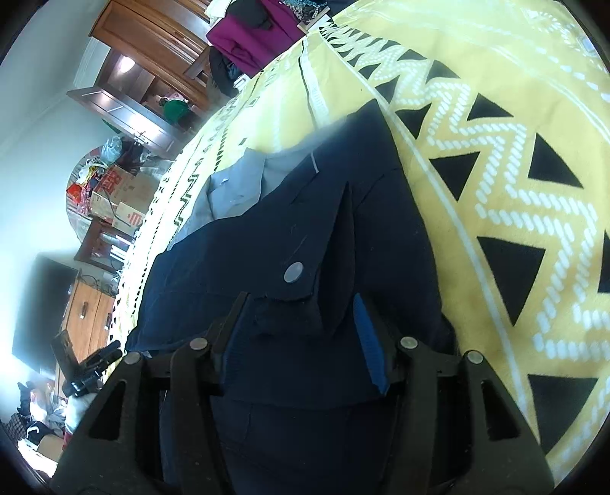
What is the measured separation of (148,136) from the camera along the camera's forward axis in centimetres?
173.5

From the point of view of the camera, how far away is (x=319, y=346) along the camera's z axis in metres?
0.12

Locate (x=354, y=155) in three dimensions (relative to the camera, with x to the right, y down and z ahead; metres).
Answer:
(0.041, -0.071, 0.173)

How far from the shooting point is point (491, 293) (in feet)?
0.25

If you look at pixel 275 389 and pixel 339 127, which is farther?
pixel 339 127

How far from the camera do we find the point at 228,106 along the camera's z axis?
2.815 feet

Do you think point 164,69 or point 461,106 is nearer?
point 461,106

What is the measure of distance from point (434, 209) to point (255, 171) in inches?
9.05

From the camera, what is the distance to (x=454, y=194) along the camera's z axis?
10.5 cm

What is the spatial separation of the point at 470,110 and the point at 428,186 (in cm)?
7.3

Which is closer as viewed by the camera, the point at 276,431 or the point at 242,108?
the point at 276,431

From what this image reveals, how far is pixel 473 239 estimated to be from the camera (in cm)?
9.0

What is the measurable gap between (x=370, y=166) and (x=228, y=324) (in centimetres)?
13.7

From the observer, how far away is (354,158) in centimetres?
17.1

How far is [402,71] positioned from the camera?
17.7cm

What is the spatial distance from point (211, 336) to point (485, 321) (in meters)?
0.12

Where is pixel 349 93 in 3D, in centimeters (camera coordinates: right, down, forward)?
(5.6, -17.8, 22.9)

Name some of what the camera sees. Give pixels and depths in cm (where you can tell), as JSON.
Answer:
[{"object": "grey snap button", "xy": [293, 272], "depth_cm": 15.1}, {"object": "wooden cabinet", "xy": [88, 316]}, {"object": "navy garment", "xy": [266, 236], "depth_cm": 18.9}]
